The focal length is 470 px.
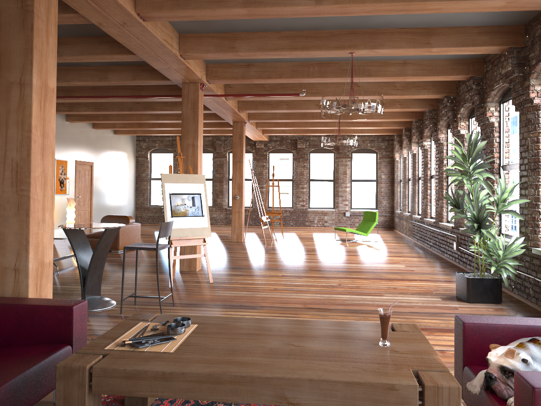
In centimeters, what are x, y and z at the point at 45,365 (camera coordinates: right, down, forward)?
(-127, 104, 265)

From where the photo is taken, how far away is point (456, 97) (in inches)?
339

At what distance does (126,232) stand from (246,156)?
7681 millimetres

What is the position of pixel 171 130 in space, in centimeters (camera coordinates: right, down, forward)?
(-323, -166, 1525)

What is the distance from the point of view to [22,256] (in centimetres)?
324

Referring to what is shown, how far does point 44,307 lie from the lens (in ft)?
9.75

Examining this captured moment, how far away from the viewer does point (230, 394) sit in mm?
2005

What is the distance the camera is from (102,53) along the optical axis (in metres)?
6.29

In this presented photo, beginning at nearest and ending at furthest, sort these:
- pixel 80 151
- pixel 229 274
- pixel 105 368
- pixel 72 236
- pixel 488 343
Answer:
pixel 105 368 < pixel 488 343 < pixel 72 236 < pixel 229 274 < pixel 80 151

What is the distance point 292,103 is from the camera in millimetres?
10424

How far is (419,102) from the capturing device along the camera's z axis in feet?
33.2

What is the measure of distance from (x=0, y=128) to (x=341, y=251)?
812cm

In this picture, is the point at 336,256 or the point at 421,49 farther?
the point at 336,256

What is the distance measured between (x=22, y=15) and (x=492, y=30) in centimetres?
515

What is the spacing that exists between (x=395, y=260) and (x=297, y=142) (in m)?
8.06

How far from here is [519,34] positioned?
572 centimetres

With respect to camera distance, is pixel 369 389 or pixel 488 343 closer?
pixel 369 389

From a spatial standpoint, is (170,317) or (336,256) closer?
(170,317)

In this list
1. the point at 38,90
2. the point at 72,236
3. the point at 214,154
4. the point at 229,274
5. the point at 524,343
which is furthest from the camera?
the point at 214,154

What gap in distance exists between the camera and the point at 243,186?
12.1 metres

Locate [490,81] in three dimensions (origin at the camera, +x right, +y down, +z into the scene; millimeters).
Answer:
(3244, -1480, 6916)

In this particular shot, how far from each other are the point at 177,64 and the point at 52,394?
15.1ft

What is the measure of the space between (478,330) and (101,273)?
4236 mm
